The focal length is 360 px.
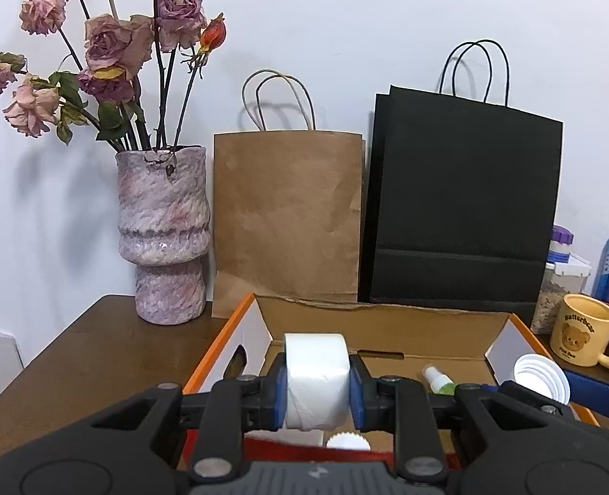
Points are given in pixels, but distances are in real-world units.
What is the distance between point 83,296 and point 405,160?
610mm

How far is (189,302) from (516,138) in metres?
0.495

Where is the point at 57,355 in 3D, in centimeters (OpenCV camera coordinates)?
(-32.5, 13.3, 37.4)

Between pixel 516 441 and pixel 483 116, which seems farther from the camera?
pixel 483 116

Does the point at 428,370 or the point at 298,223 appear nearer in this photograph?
the point at 428,370

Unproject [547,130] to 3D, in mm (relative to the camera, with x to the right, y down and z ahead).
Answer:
(321, -163, 383)

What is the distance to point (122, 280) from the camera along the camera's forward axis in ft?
1.916

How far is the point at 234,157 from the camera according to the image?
48.4cm

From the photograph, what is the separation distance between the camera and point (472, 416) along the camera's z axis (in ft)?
0.240

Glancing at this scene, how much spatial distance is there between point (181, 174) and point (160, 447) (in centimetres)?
40.4

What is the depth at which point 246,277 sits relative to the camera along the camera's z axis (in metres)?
0.508

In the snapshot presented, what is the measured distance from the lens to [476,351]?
0.412 meters

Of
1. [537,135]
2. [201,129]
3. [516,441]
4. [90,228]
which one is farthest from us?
[90,228]

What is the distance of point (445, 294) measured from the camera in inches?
17.66

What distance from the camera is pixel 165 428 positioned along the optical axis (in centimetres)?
7.4

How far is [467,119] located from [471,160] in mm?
52

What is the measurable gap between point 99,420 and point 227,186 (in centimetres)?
44.4

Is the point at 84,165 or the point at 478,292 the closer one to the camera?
the point at 478,292

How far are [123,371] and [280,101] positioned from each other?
0.420 metres

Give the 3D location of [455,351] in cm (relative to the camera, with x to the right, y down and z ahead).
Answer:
(19.1, 13.0, 41.5)

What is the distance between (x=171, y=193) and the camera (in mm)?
422

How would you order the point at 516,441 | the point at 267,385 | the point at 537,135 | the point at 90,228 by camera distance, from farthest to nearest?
the point at 90,228 → the point at 537,135 → the point at 267,385 → the point at 516,441

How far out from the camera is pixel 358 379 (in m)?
0.112
